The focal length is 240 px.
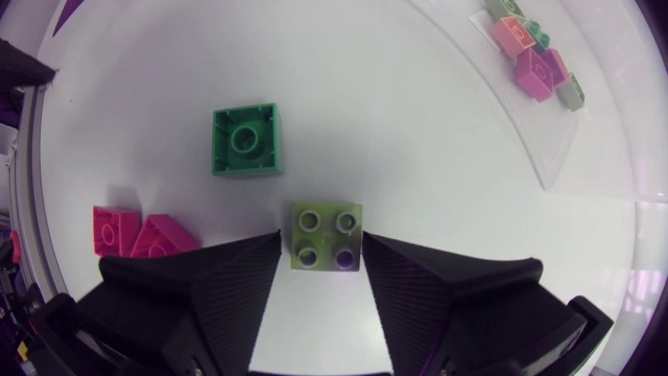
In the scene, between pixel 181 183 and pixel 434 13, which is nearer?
pixel 181 183

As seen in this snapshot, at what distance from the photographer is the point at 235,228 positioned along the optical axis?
120 millimetres

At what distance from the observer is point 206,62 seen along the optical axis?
130 millimetres

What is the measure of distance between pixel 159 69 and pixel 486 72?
24.4 cm

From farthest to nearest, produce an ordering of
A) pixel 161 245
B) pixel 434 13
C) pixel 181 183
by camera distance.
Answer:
1. pixel 434 13
2. pixel 181 183
3. pixel 161 245

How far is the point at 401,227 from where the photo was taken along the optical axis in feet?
0.40

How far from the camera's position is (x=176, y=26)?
13.4 cm

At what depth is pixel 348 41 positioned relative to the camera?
0.14 meters

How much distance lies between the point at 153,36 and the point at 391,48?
0.19m

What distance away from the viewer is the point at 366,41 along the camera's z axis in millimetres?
135

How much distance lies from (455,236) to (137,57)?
0.873 ft

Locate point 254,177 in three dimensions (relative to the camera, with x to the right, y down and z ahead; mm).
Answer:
(-38, 1, 123)

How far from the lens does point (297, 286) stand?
118mm

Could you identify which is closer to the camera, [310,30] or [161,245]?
[161,245]

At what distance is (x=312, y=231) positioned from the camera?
100mm

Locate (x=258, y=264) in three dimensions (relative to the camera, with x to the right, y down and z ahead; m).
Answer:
(-0.027, 0.036, 0.090)

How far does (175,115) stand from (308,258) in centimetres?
11.7

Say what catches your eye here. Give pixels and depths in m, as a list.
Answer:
- olive-green brick [326, 236]: 0.102 m
